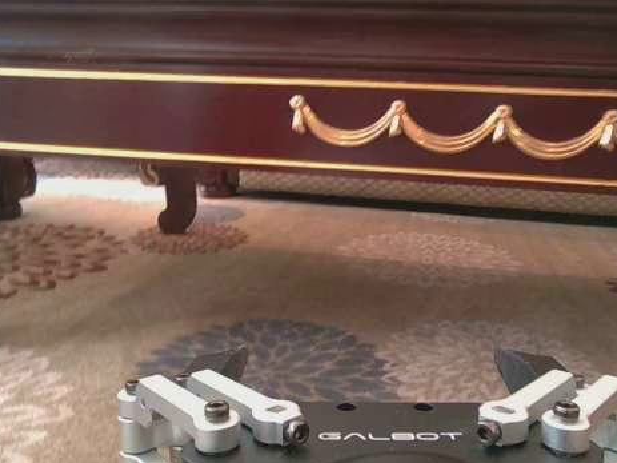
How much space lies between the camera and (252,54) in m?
0.575

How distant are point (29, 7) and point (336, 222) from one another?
1.104 m

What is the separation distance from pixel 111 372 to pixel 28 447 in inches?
6.46

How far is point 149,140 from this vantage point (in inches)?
24.95

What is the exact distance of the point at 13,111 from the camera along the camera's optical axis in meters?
0.668

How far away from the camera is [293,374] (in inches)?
29.85

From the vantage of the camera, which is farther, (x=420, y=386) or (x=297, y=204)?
(x=297, y=204)

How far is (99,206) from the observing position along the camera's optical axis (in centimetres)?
173.6

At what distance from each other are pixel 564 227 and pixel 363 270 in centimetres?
82.5

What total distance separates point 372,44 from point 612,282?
36.45 inches

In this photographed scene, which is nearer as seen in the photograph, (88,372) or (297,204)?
(88,372)

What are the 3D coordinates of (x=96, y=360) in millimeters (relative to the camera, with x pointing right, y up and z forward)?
(-312, -192, 788)

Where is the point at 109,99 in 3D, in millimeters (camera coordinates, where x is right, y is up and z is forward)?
(-233, 155, 631)

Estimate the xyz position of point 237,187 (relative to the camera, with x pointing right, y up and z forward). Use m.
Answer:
(-0.250, 0.156, 1.892)

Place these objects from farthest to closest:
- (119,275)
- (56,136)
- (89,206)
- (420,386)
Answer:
(89,206) > (119,275) > (420,386) > (56,136)

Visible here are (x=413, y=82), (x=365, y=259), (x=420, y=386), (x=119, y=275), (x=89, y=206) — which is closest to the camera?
(x=413, y=82)

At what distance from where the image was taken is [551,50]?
49.7 cm

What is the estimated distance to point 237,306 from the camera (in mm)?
992

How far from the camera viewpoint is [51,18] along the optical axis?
60.8 cm

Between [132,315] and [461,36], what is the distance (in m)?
0.718

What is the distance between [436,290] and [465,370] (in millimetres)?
331

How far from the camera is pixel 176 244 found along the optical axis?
1.354 metres

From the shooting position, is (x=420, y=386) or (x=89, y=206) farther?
(x=89, y=206)
